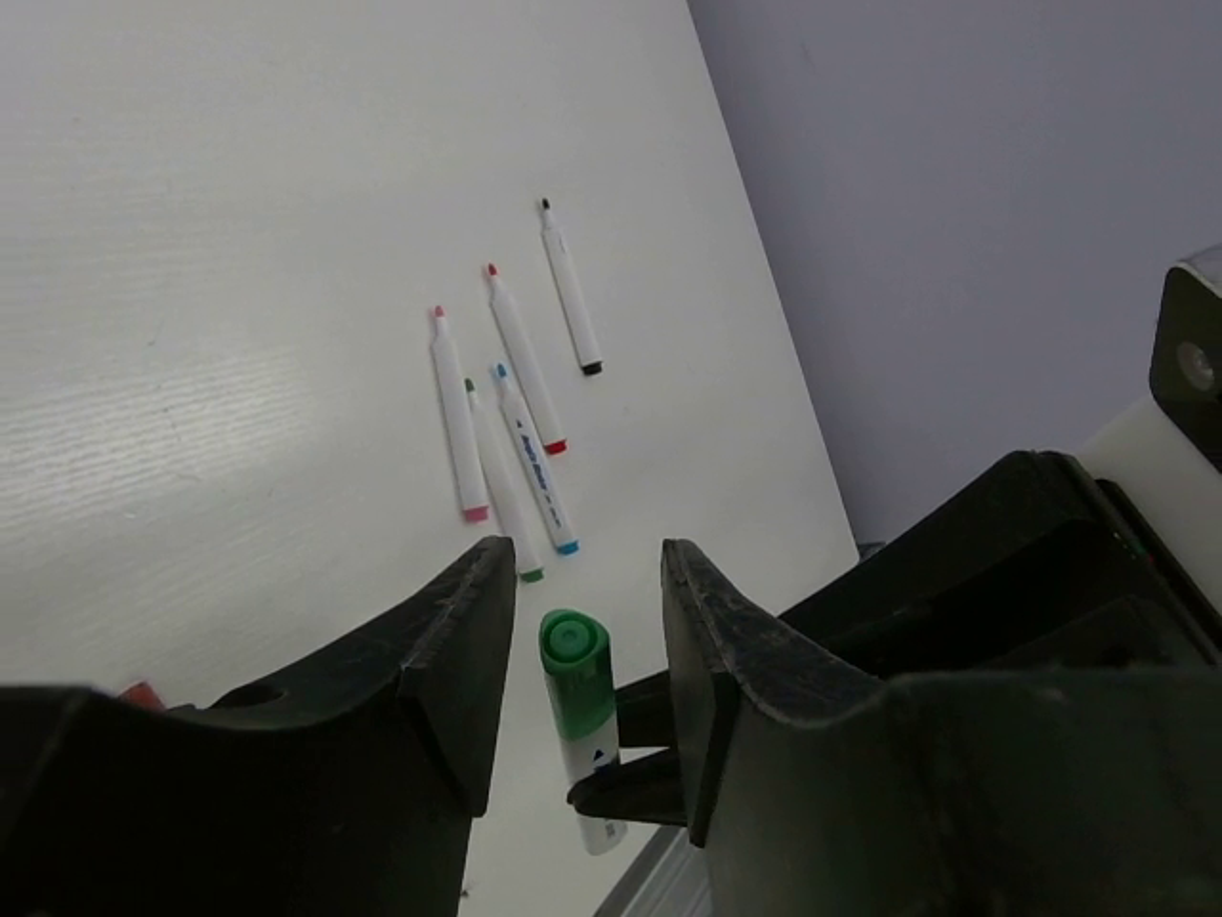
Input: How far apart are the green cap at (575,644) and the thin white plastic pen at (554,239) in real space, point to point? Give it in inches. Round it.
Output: 15
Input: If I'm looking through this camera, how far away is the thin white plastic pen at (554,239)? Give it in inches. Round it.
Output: 18
